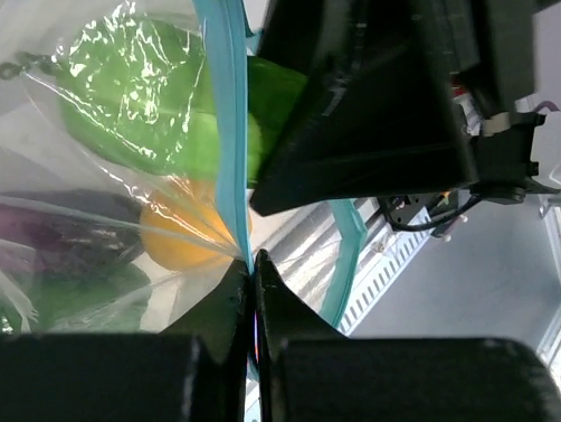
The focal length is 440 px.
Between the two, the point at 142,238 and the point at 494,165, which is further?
the point at 494,165

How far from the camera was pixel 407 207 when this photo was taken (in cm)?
52.0

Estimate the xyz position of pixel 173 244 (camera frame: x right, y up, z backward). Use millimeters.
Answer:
(-74, -23, -297)

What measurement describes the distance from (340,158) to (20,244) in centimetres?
23.1

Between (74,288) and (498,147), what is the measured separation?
41.1 cm

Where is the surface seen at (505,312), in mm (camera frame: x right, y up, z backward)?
(357, -162, -712)

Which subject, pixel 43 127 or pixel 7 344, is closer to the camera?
pixel 7 344

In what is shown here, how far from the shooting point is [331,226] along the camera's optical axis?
45.9cm

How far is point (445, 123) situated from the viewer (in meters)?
0.144

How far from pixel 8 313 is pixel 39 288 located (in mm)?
25

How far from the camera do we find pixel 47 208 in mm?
288

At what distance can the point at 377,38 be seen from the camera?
4.70 inches

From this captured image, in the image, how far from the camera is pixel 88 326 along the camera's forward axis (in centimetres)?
30.6

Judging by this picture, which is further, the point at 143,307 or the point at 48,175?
the point at 143,307

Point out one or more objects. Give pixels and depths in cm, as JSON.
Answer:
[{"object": "zip-top bag", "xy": [29, 68], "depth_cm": 28.6}]

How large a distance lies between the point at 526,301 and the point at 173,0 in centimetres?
72.5

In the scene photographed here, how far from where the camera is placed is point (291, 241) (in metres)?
0.424

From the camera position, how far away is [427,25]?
0.367 ft
